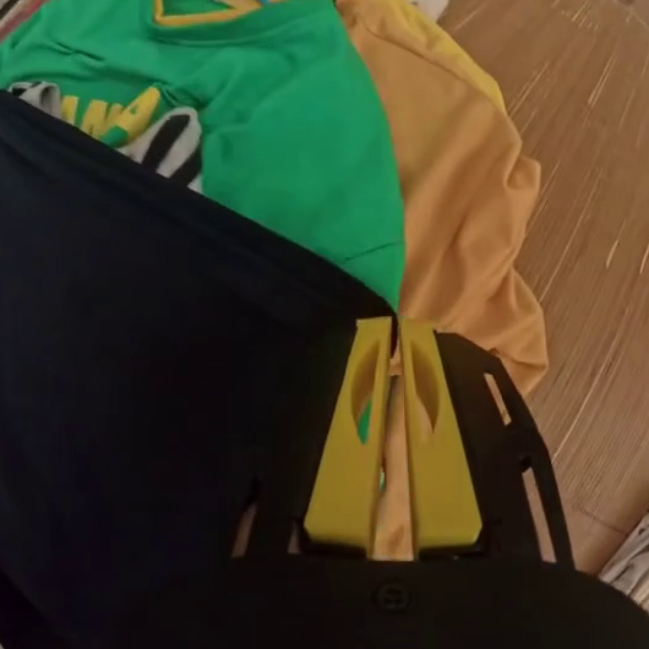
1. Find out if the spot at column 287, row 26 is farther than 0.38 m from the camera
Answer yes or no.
no
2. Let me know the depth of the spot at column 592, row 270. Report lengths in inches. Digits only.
9.7
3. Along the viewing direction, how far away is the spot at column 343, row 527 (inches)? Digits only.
2.3
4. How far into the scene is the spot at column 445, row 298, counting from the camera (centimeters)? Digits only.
20.3
